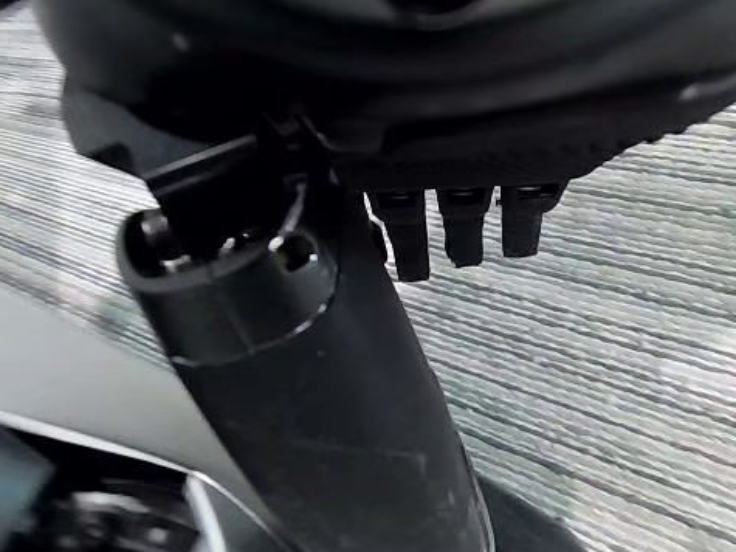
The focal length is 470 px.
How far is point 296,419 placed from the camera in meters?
0.07

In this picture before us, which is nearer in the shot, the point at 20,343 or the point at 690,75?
the point at 690,75

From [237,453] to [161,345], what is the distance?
2.0cm

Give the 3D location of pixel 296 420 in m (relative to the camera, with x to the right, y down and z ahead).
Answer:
(-0.010, 0.022, 0.070)

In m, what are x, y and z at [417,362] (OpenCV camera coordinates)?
(0.009, 0.015, 0.083)

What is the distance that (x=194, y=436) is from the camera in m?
0.09

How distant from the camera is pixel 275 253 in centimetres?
6.1

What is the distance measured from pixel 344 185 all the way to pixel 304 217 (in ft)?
0.04

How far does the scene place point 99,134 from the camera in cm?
6.5

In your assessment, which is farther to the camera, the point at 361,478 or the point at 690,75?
the point at 361,478

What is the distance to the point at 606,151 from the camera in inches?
2.48

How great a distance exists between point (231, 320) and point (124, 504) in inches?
1.42

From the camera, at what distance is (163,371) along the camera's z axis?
100 millimetres

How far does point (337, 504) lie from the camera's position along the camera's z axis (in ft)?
0.26

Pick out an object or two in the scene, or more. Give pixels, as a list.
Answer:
- striped carpet (727,380)

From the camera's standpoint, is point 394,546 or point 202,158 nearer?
point 202,158

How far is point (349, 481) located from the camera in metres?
0.08

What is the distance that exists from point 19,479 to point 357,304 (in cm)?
5.2
